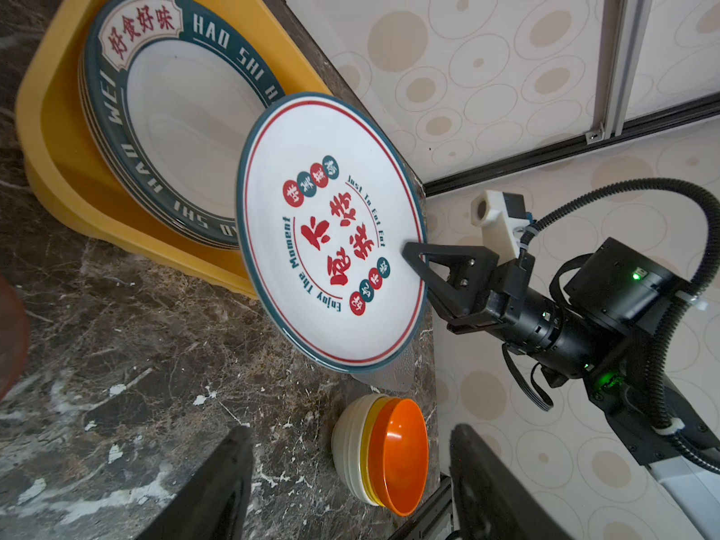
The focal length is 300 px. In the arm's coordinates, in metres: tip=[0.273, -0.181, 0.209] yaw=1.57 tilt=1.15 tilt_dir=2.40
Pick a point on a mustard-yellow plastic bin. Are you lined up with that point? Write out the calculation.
Mustard-yellow plastic bin: at (82, 171)
Where the gripper would land if lowered vertically: (92, 402)
Error right in the image: about -0.033 m
Error up in the image: about 0.141 m
Image right, in the arm's axes = (cos(yaw), sin(yaw)) = (cos(1.57), sin(1.57)) = (0.001, 1.000)
Image up, in the arm's axes = (-sin(yaw), cos(yaw)) = (-1.000, 0.001)
Move = error right * image right + error up * image up = -0.033 * (0.001, 1.000) + 0.141 * (-1.000, 0.001) = (-0.141, -0.033) m
Goal = tip + move = (0.273, -0.181) + (-0.141, -0.033) = (0.132, -0.214) m
Length of the move = sqrt((-0.141)^2 + (-0.033)^2) = 0.145 m
Lined up (within 0.02 m)? 0.145 >= 0.02, so no
